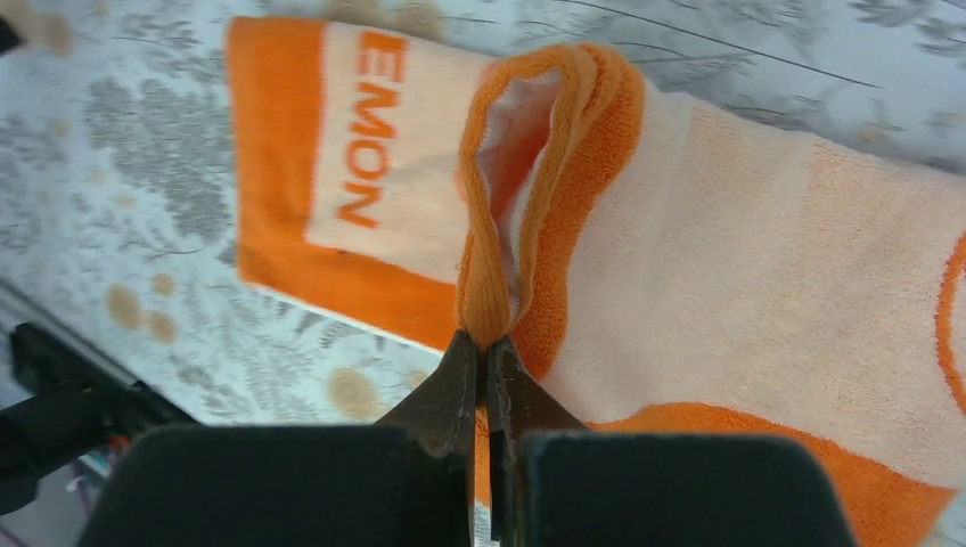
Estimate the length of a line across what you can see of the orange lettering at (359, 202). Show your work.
Physical size: about 2.4 cm
Opposite edges: (356, 224), (363, 185)
Size in the image = sqrt((363 - 356)^2 + (224 - 185)^2) = 40 px
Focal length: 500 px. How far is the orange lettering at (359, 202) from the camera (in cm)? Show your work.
Depth = focal length * physical size / size in the image = 500 * 2.4 / 40 = 30.0 cm
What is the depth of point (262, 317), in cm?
35.6
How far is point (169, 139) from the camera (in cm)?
33.9
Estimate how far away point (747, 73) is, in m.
0.225
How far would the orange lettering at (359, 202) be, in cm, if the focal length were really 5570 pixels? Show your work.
Depth = focal length * physical size / size in the image = 5570 * 2.4 / 40 = 334.2 cm
